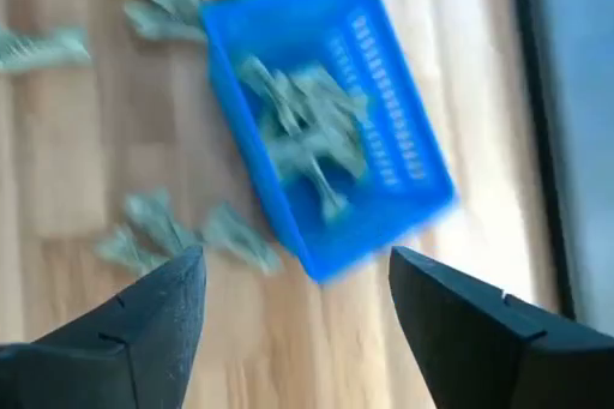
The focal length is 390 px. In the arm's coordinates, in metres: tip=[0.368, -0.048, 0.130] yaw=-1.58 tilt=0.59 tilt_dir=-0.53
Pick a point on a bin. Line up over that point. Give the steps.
Bin: at (326, 121)
Where the gripper would land: (212, 255)
Gap right in the image ~ 0.066 m
Gap up in the image ~ 0.084 m
Image right, in the arm's axes = (cos(yaw), sin(yaw)) = (cos(-1.58), sin(-1.58)) = (-0.009, -1.000)
Image up, in the arm's axes = (-sin(yaw), cos(yaw)) = (1.000, -0.009)
Move = gap right * image right + gap up * image up = 0.066 * (-0.009, -1.000) + 0.084 * (1.000, -0.009) = (0.083, -0.067) m
Target = tip + move = (0.368, -0.048) + (0.083, -0.067) = (0.451, -0.115) m
Length of the move = sqrt(0.083**2 + (-0.067)**2) = 0.107 m
Lined up before moving (within 0.02 m)? 0.107 >= 0.02, so no
